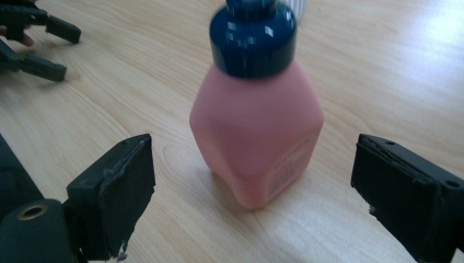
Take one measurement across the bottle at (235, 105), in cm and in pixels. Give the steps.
True span: about 7.1 cm
Edge pixels: (189, 119), (310, 84)
Span in the image = sqrt((310 - 189)^2 + (119 - 84)^2) = 126 px
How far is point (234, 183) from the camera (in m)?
0.145
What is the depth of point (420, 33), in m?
0.279
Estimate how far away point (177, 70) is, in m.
0.286
